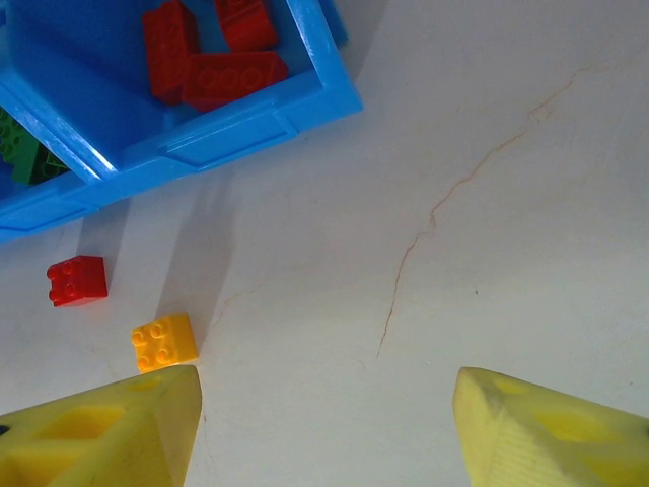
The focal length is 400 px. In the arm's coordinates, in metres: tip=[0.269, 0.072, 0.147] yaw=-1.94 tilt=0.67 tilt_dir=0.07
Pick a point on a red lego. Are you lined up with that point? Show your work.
Red lego: pixel (77, 278)
Where the gripper would land if lowered vertically: (405, 335)
Error right in the picture ≈ -0.226 m
Error up in the picture ≈ 0.032 m
Picture right, in the arm's axes = (cos(yaw), sin(yaw)) = (cos(-1.94), sin(-1.94)) = (-0.361, -0.933)
Picture up, in the arm's axes = (-sin(yaw), cos(yaw)) = (0.933, -0.361)
Move = error right * picture right + error up * picture up = -0.226 * (-0.361, -0.933) + 0.032 * (0.933, -0.361) = (0.111, 0.199) m
Target = tip + move = (0.269, 0.072) + (0.111, 0.199) = (0.380, 0.271) m
Distance to move = sqrt(0.111^2 + 0.199^2) = 0.228 m
Lined up (within 0.02 m)? 0.228 >= 0.02, so no
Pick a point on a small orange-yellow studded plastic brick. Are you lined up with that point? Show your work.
Small orange-yellow studded plastic brick: pixel (163, 342)
Where the gripper would land if lowered vertically: (405, 335)
Error right in the picture ≈ -0.149 m
Error up in the picture ≈ -0.009 m
Picture right, in the arm's axes = (cos(yaw), sin(yaw)) = (cos(-1.94), sin(-1.94)) = (-0.361, -0.933)
Picture up, in the arm's axes = (-sin(yaw), cos(yaw)) = (0.933, -0.361)
Move = error right * picture right + error up * picture up = -0.149 * (-0.361, -0.933) + (-0.009) * (0.933, -0.361) = (0.045, 0.142) m
Target = tip + move = (0.269, 0.072) + (0.045, 0.142) = (0.314, 0.214) m
Distance to move = sqrt(0.045^2 + 0.142^2) = 0.149 m
Lined up (within 0.02 m)? 0.149 >= 0.02, so no
